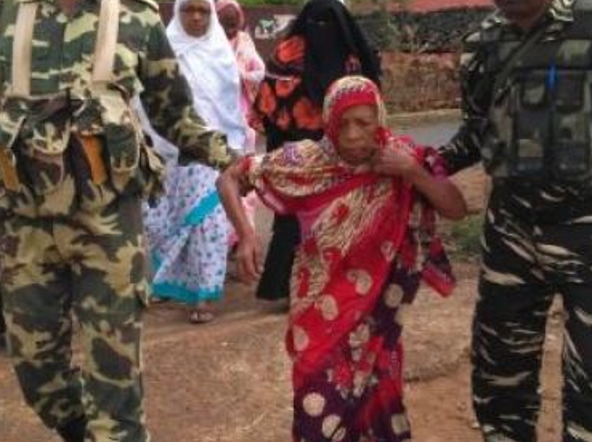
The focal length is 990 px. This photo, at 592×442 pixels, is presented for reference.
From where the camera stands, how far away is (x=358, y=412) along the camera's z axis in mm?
2720

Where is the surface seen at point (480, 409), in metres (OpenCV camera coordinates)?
(0.55, 0.57, 2.98)

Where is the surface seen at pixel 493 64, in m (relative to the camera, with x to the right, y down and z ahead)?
(0.55, -0.44, 2.74)

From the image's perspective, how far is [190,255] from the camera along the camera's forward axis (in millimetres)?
5165

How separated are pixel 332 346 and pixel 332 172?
1.54 feet

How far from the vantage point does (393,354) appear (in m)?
2.79

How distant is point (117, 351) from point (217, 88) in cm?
295

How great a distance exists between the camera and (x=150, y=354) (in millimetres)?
4470

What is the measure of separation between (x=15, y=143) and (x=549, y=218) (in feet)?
4.69

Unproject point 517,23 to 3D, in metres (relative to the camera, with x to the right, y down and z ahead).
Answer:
(0.60, -0.54, 2.66)

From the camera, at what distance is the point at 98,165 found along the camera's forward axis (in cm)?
266

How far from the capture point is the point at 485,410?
9.75ft

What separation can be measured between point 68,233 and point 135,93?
0.44 metres

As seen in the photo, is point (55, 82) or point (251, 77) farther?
point (251, 77)

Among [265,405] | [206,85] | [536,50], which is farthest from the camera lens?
[206,85]

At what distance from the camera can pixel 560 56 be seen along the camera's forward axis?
2534 millimetres

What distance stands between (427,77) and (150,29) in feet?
56.3

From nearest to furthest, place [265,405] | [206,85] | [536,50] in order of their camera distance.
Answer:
[536,50], [265,405], [206,85]

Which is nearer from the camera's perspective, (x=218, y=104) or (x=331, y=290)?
(x=331, y=290)

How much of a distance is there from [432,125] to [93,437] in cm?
1543

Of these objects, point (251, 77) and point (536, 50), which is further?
point (251, 77)

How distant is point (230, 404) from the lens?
394 cm

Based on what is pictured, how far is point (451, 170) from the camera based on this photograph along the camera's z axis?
283 centimetres
